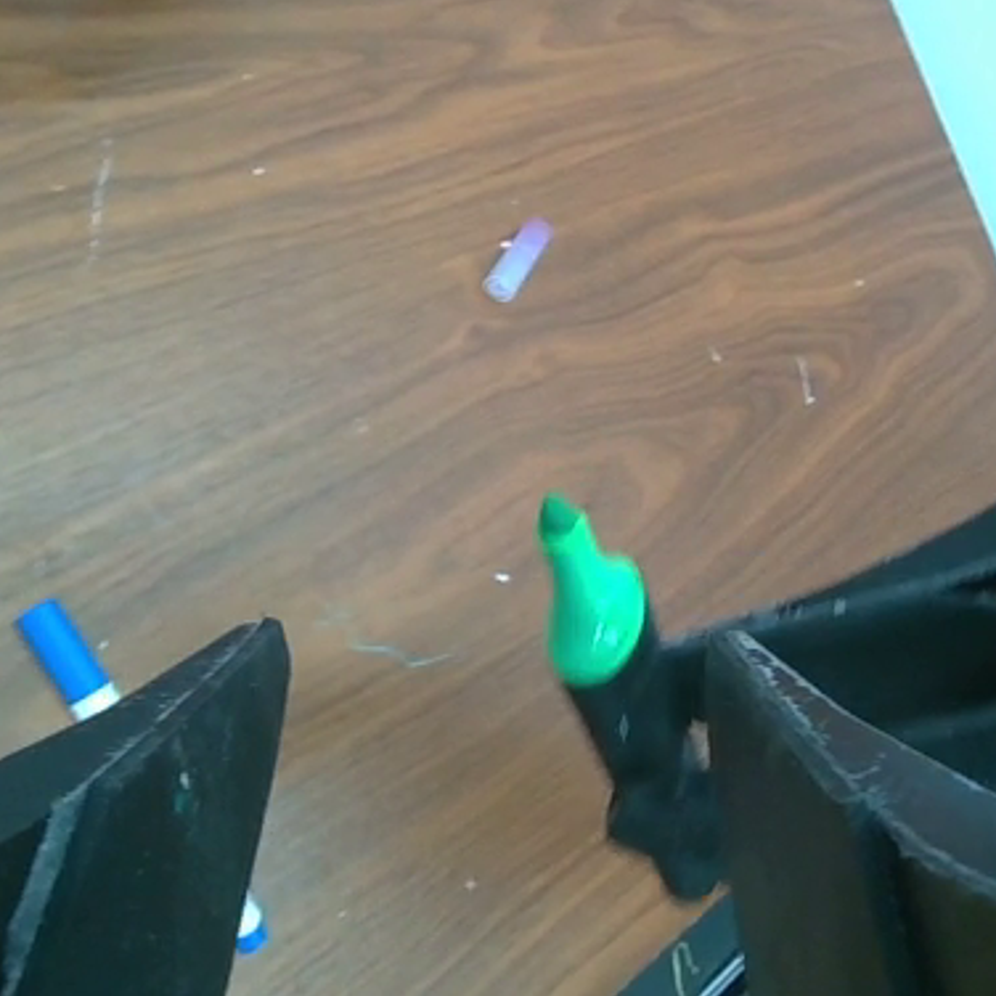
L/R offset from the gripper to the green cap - right by 16 millimetres
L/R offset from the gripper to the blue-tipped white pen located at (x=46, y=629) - left by 137 millimetres
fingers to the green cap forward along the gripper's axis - 13 millimetres
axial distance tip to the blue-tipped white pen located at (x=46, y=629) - 87 millimetres
